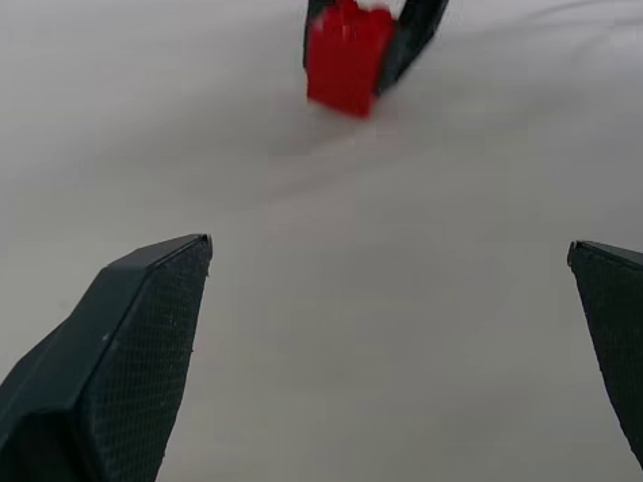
Between the spot at [317, 104] and the spot at [634, 279], the one that lies farther from the camera is the spot at [317, 104].
Between the spot at [330, 100] and the spot at [611, 354], the one that lies farther from the camera is the spot at [330, 100].
Along the camera's viewing axis, the spot at [164, 268] is 8.1cm out.
Relative to the camera, the spot at [169, 251] sits at a depth of 8.8cm.
The camera is separated from the spot at [611, 381] by 8.5cm.
The spot at [169, 251] and the spot at [611, 354] sit about 7.4cm from each other.
